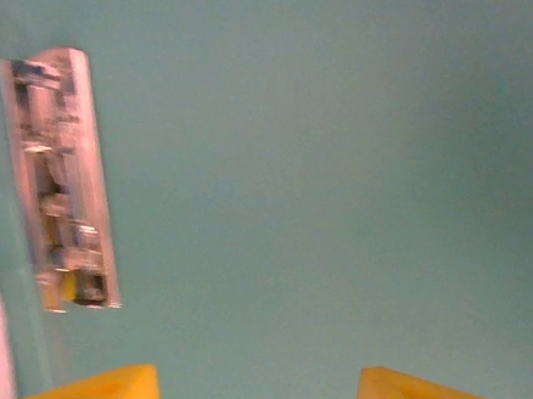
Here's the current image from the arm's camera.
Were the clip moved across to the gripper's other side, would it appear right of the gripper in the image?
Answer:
yes
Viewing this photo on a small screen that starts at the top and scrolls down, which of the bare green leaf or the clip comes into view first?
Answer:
the bare green leaf
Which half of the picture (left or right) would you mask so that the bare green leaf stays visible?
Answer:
left
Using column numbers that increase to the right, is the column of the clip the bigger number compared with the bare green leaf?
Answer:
no
